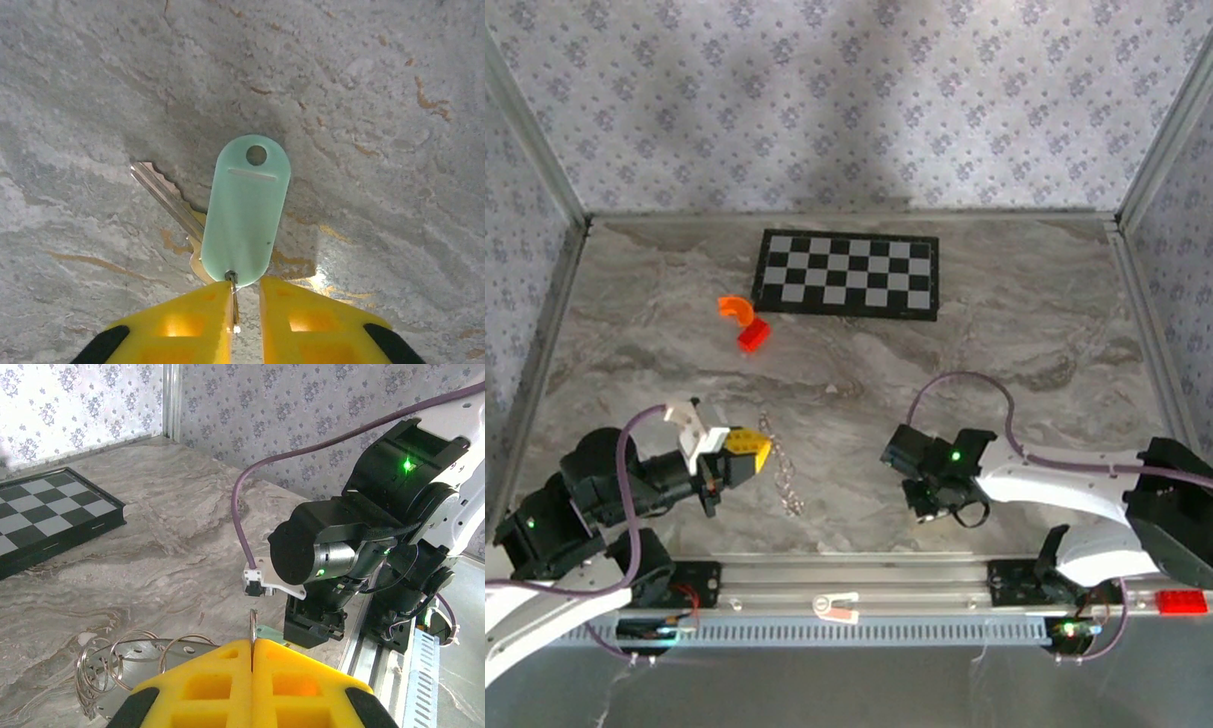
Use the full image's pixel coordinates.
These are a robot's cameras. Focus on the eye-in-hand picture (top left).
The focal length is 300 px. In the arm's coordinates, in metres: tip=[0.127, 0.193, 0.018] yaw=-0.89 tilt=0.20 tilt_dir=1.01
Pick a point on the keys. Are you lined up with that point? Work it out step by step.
Keys: pixel (244, 208)
Spot straight below the gripper: (247, 291)
Gap right in the image ≈ 0.000 m
Gap up in the image ≈ 0.028 m
Image right, in the arm's axes = (cos(yaw), sin(yaw)) = (cos(-0.89), sin(-0.89)) = (0.629, -0.777)
Image up, in the arm's axes = (-sin(yaw), cos(yaw)) = (0.777, 0.629)
Move = gap right × image right + gap up × image up = 0.000 × (0.629, -0.777) + 0.028 × (0.777, 0.629) = (0.022, 0.018) m
Target = tip + move = (0.127, 0.193) + (0.022, 0.018) = (0.149, 0.211) m
Length of the move = √(0.022² + 0.018²) = 0.028 m
Lined up (within 0.02 m)? 0.028 ≥ 0.02, so no
